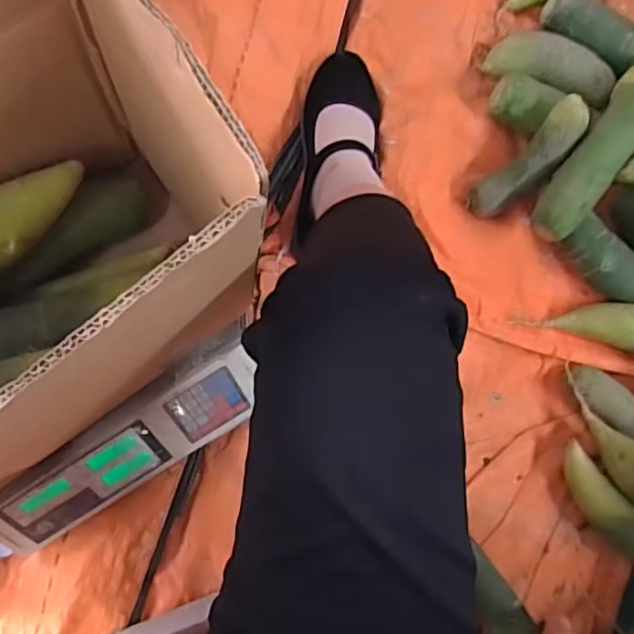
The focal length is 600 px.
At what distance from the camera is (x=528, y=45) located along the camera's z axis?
75.3cm

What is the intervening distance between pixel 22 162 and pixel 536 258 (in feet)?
1.90

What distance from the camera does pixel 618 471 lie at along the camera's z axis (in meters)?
0.71

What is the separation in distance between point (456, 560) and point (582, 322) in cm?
48.1

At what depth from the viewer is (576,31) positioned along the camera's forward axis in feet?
2.58

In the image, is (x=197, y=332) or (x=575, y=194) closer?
(x=197, y=332)

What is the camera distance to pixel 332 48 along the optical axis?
751mm

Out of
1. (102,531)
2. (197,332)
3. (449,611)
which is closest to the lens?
(449,611)

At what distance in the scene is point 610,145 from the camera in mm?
698

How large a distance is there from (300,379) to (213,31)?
536 mm

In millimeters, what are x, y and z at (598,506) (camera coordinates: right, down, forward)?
(310, 218, 720)

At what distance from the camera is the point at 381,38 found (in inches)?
29.98

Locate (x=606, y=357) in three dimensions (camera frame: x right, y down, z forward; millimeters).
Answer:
(332, 53, 772)

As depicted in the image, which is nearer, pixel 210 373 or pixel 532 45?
pixel 210 373

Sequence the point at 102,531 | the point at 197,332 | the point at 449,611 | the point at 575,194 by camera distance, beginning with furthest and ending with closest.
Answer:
the point at 575,194 → the point at 102,531 → the point at 197,332 → the point at 449,611

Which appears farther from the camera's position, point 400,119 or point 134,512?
point 400,119

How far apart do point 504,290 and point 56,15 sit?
566 mm

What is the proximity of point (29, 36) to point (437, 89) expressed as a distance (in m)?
0.53

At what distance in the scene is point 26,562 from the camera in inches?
25.21

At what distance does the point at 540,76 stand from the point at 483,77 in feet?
0.21

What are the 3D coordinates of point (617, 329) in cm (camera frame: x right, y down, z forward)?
(32.8, 1.9, 73.9)

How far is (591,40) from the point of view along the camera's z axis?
788 mm

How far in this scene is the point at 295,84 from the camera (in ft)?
2.41
